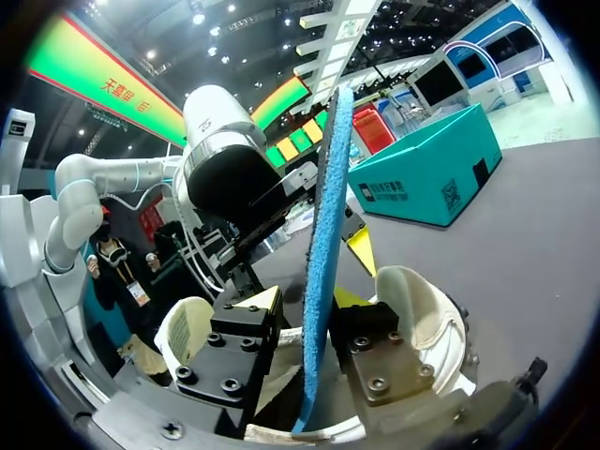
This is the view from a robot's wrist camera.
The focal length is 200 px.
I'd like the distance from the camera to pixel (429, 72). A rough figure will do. About 425 cm
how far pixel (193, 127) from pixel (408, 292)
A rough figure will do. About 28 cm
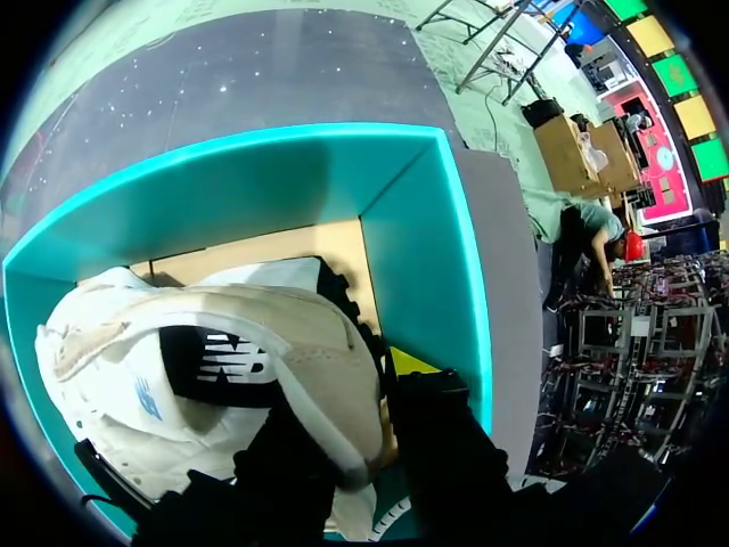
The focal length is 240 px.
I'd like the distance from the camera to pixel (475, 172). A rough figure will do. About 29 cm
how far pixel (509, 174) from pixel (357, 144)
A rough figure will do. About 33 cm
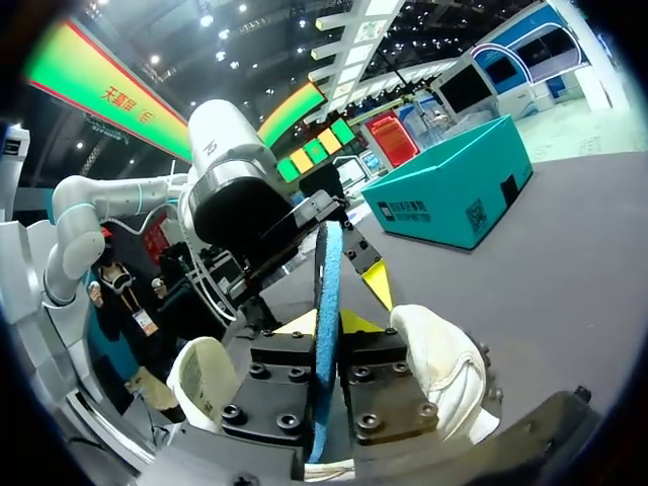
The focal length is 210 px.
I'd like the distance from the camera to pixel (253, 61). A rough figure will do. About 430 cm
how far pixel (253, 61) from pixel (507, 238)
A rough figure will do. About 674 cm
